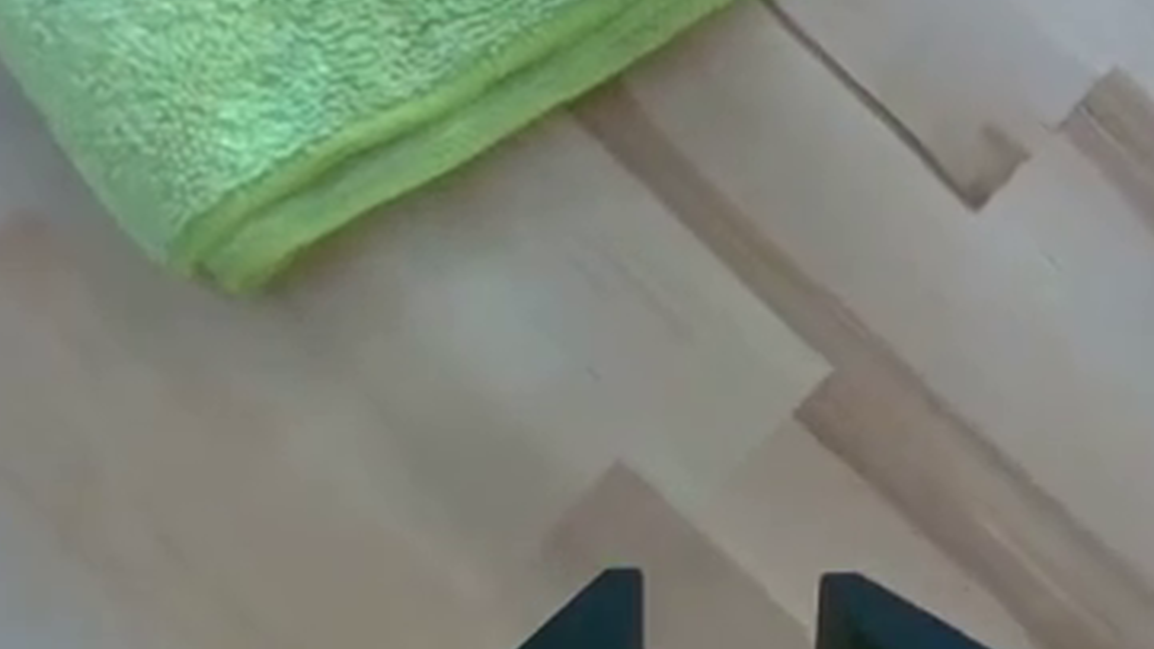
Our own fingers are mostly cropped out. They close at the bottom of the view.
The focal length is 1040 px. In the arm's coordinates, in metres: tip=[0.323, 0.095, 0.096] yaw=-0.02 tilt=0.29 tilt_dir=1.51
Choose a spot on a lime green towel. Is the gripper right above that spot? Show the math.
Lime green towel: pixel (286, 30)
Going straight down, the gripper lands at: (703, 489)
Offset right in the image ~ -0.081 m
Offset up in the image ~ 0.088 m
Image right, in the arm's axes = (cos(yaw), sin(yaw)) = (cos(-0.02), sin(-0.02)) = (1.000, -0.020)
Image up, in the arm's axes = (-sin(yaw), cos(yaw)) = (0.020, 1.000)
Move = offset right * image right + offset up * image up = -0.081 * (1.000, -0.020) + 0.088 * (0.020, 1.000) = (-0.079, 0.090) m
New position = tip + move = (0.323, 0.095) + (-0.079, 0.090) = (0.244, 0.185) m
Length of the move = sqrt((-0.079)**2 + 0.090**2) = 0.120 m
Lined up (within 0.02 m)? 0.120 >= 0.02, so no
